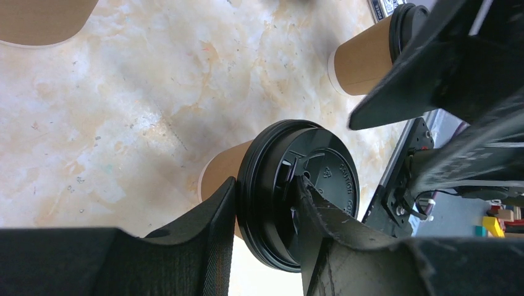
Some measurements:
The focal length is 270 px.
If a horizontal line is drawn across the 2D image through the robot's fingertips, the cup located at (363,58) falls above it.
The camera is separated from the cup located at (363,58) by 28.6 cm.
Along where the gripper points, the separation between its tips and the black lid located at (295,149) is 1.0 cm.
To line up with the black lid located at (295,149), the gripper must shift right.
